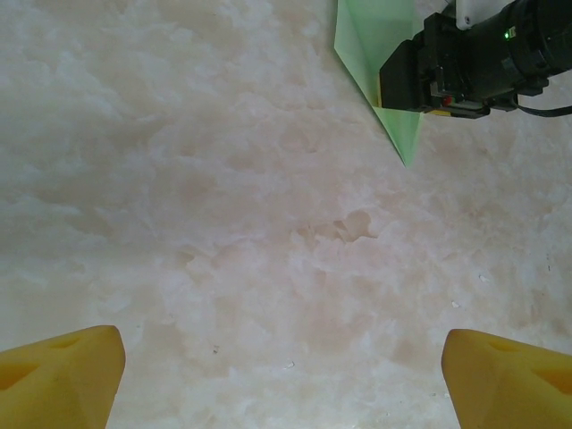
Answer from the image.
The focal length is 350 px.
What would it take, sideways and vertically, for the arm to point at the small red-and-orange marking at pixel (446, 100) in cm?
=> 13.0 to the right, 3.3 up
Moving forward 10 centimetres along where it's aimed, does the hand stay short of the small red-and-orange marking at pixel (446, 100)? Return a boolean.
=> True
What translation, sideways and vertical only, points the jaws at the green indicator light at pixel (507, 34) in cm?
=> 15.3 to the right, 8.0 up
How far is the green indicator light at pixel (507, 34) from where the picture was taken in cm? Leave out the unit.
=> 23.8
